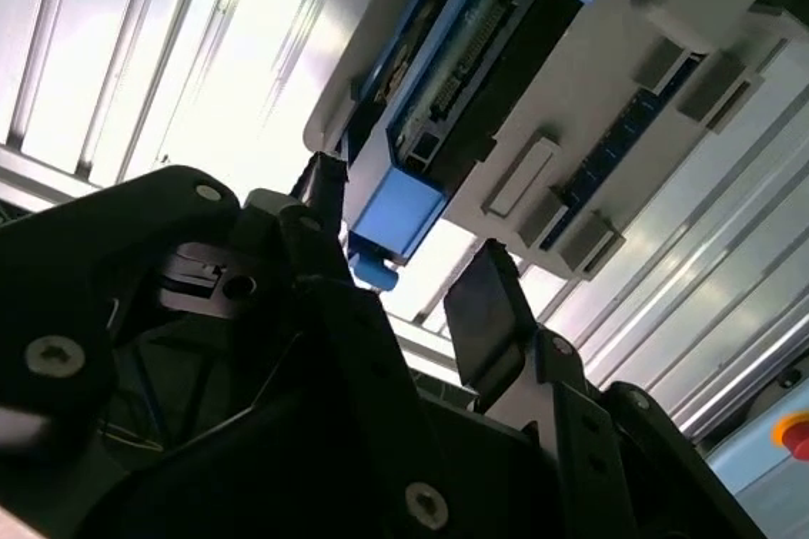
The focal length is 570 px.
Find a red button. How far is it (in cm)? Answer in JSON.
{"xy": [806, 439], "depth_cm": 40.4}
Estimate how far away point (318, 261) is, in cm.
10.5
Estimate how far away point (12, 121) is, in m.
0.324
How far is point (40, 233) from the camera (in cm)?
8.0
